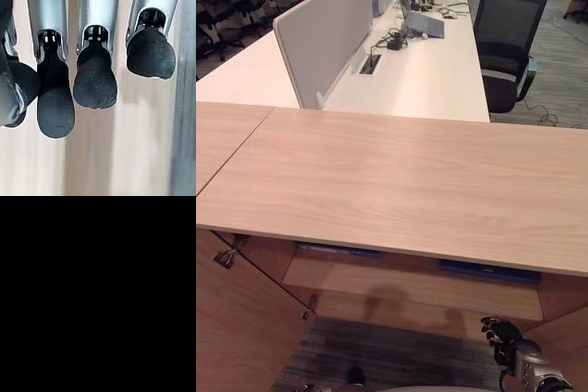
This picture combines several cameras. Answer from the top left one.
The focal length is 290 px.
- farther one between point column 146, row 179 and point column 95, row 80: point column 146, row 179
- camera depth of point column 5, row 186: 26.9 cm
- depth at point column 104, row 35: 13.3 cm
